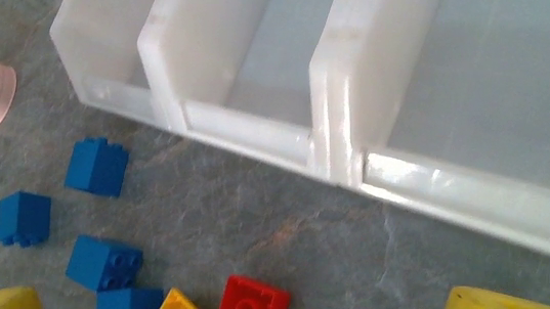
After a vertical cut through the gripper's center, which piece, left or right, should I keep to hold on to the blue lego located at x=97, y=164? left
If you cut the picture in two and binned the half without the blue lego located at x=97, y=164, which half, right or left, did you bin? right
